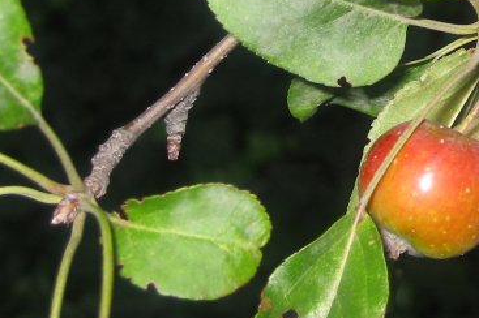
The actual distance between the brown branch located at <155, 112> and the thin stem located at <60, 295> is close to 4.2 cm.
